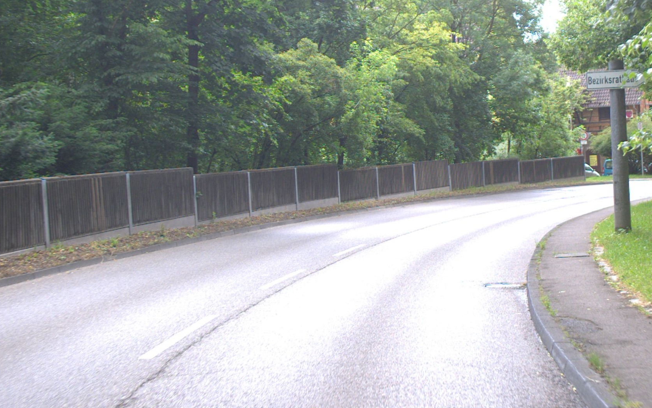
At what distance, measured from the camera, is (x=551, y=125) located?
59216 millimetres

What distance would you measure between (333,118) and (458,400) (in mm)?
32459

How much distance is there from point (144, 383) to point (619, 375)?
333 cm

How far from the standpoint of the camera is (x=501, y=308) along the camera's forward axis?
1488 cm

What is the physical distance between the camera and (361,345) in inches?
455

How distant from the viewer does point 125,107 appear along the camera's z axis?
2847cm

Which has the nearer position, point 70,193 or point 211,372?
point 211,372

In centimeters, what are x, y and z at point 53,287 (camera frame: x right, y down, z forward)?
(-348, 105, 1698)

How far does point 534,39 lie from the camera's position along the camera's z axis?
55.1 m

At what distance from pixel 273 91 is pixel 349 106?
27.0 feet

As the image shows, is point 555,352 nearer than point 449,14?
Yes

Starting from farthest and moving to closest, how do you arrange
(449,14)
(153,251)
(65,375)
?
(449,14) → (153,251) → (65,375)

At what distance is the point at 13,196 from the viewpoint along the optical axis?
18323 mm

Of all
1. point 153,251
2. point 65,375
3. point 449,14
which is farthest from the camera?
point 449,14

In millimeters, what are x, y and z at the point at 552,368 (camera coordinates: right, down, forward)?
(1779, 1277, 10460)

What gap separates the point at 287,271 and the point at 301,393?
10138mm

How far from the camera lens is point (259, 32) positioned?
101 feet

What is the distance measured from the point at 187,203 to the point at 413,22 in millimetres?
25057

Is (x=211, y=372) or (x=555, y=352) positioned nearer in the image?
(x=211, y=372)

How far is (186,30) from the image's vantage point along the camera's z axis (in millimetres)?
30975

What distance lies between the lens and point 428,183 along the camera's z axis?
47.1 metres

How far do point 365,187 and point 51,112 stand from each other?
786 inches

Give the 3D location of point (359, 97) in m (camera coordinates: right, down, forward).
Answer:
(0.94, -3.01, 37.82)
